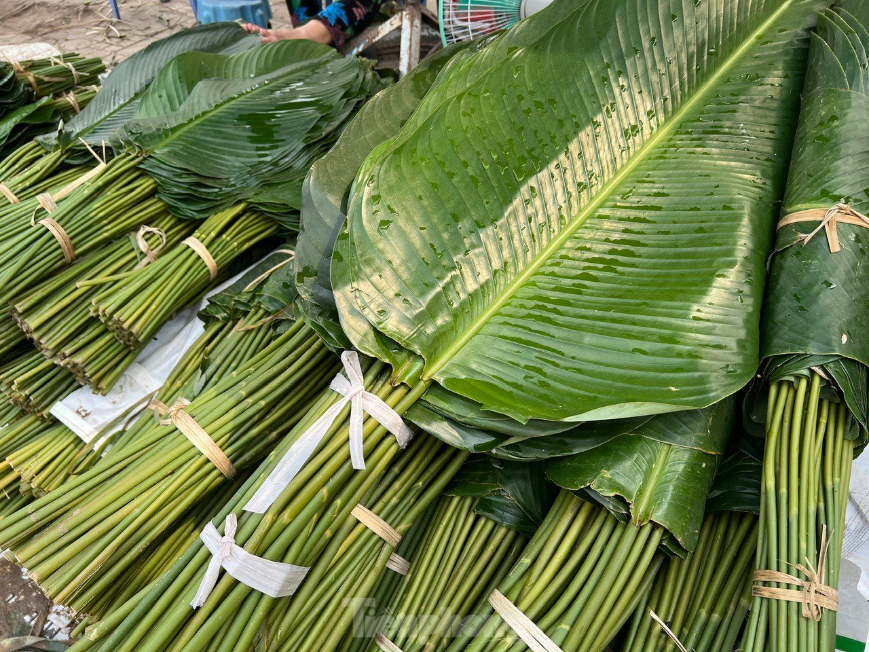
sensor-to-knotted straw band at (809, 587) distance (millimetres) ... 685
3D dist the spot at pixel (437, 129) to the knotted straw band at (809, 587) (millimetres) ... 587
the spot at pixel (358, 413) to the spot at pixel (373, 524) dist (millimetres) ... 127
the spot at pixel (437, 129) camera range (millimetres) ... 816
